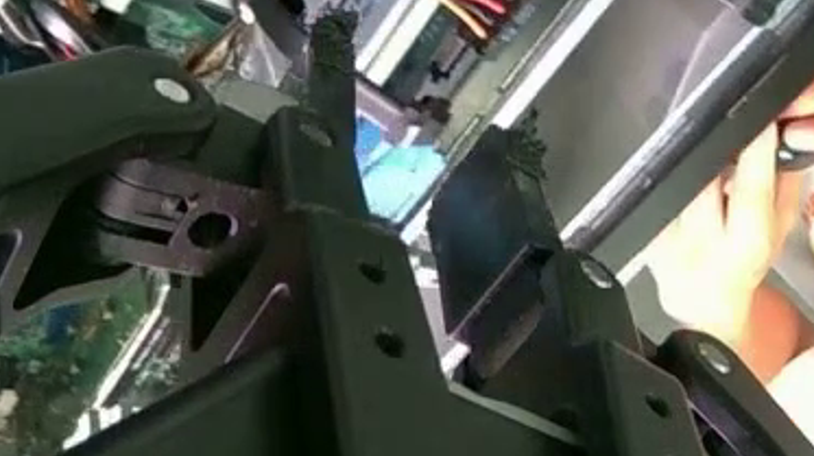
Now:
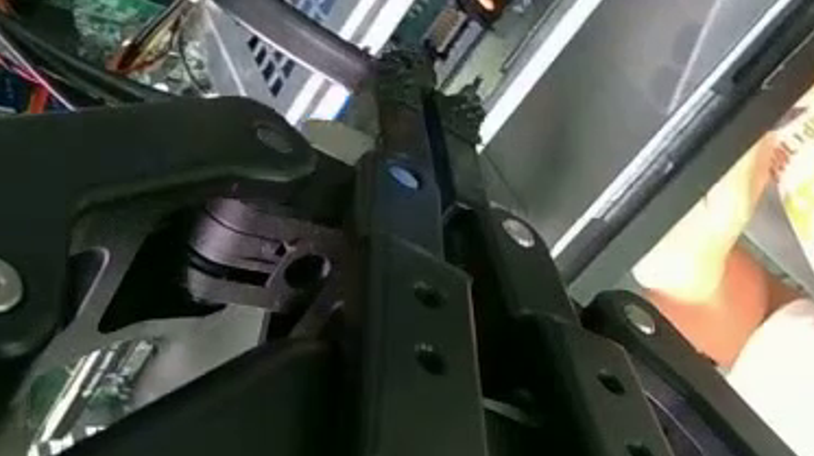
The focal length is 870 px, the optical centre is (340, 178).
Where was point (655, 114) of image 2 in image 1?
[642, 136]
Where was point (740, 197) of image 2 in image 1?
[762, 232]
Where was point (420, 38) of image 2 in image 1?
[428, 59]
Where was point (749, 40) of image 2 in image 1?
[716, 75]
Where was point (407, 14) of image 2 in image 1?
[417, 39]
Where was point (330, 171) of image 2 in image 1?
moved
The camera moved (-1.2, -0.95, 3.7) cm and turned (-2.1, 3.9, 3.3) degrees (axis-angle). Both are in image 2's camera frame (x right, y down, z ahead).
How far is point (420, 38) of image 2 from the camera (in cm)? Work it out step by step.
In image 1: (428, 59)
Lens distortion: small
Corrected for the turn = (428, 59) rotated by (2.1, -3.9, -3.3) degrees = (361, 24)
Shift in x = 361 − 420 = -59 px
Pixels from centre = 361 − 340 = 21 px
Depth = (focal length × move right − pixels from centre × move ahead) / shift = (870 × (-1.2) − 21 × 3.7) / (-59) = (-1044 − 77.7) / (-59) = -1121.7 / (-59) = 19.0 cm
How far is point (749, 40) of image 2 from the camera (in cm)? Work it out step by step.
In image 1: (716, 75)
Lens distortion: small
Corrected for the turn = (716, 75) rotated by (2.1, -3.9, -3.3) degrees = (642, 26)
Shift in x = 642 − 749 = -107 px
Pixels from centre = 642 − 340 = 302 px
Depth = (focal length × move right − pixels from centre × move ahead) / shift = (870 × (-1.2) − 302 × 3.7) / (-107) = (-1044 − 1117.4) / (-107) = -2161.4 / (-107) = 20.2 cm
